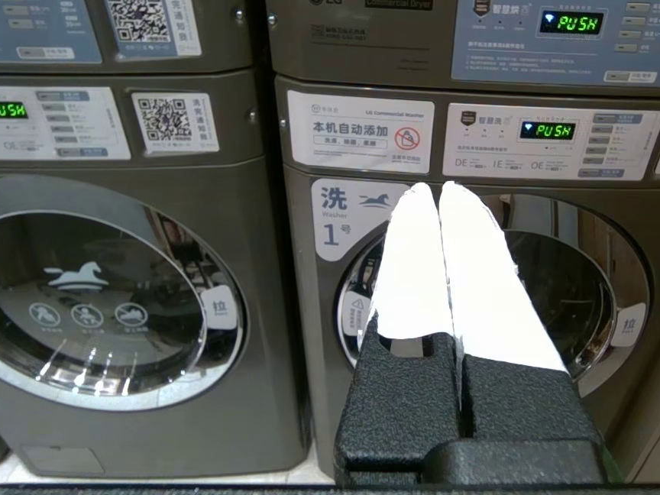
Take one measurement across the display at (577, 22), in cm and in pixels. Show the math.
Physical span ≈ 6.6 cm
Edges: (542, 21), (601, 24)
Span in pixels = sqrt((601 - 542)^2 + (24 - 21)^2) = 59 px
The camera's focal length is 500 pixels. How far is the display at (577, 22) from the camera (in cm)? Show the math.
Distance = focal length * physical span / span in pixels = 500 * 6.6 / 59 = 55.9 cm
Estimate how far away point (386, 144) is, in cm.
64.0
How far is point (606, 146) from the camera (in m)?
0.634
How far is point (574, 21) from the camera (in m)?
0.542
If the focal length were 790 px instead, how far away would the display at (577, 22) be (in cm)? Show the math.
Distance = focal length * physical span / span in pixels = 790 * 6.6 / 59 = 88.4 cm
